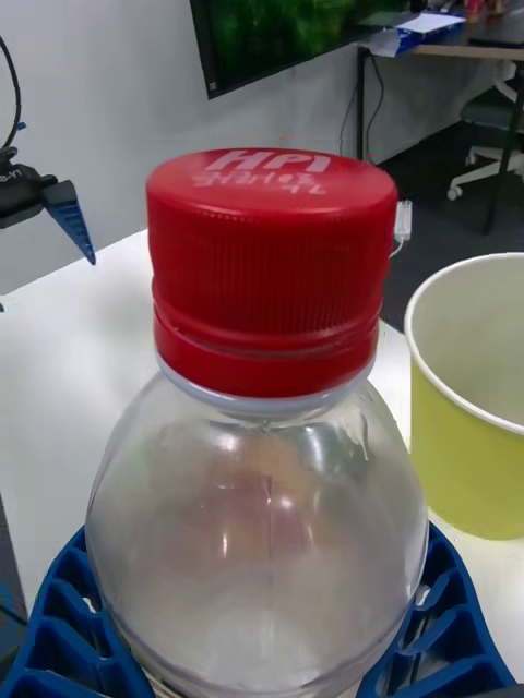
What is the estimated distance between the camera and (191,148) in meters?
1.91

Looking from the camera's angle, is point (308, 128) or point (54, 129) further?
point (308, 128)

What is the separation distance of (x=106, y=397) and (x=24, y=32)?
4.498 feet

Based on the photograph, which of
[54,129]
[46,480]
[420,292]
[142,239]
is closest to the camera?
[420,292]

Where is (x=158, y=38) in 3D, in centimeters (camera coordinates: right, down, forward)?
(-36.5, -116.6, 157.0)

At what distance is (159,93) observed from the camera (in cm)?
168.3

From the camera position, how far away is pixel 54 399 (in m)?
0.69

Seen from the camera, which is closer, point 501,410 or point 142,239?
point 501,410

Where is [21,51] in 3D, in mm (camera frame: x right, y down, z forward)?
(-760, -972, 1367)

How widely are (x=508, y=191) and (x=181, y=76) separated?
1.77m

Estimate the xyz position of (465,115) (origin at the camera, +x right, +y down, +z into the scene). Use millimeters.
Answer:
(1055, -1206, 2147)

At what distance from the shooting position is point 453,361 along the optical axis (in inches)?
18.43

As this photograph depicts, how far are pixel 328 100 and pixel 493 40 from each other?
0.76 m

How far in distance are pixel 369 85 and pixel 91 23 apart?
4.774ft

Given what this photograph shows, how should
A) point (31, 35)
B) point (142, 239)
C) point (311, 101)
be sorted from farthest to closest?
point (311, 101) > point (31, 35) > point (142, 239)

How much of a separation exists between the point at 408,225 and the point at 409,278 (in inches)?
14.90

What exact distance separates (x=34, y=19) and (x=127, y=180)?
23.06 inches

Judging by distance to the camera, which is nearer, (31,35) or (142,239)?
(142,239)

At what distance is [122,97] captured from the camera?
1615 millimetres

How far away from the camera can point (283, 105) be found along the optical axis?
204.8 centimetres

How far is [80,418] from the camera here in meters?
0.66

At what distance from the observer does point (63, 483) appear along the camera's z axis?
0.58 metres

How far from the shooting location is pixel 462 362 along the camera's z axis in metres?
0.47
